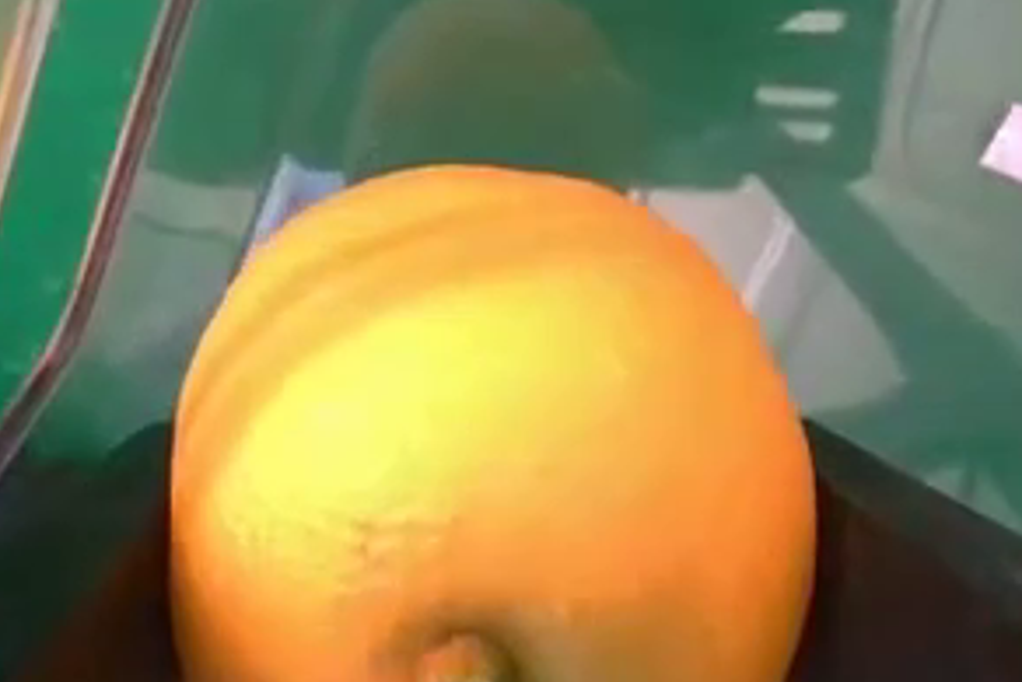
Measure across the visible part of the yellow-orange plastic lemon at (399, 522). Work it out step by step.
Physical size ≈ 5.0 cm
Edges: (173, 522), (813, 522)
Size in the image = 813 − 173 = 640 px
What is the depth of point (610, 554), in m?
0.08
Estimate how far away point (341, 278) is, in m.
0.09
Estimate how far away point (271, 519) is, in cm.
7.9
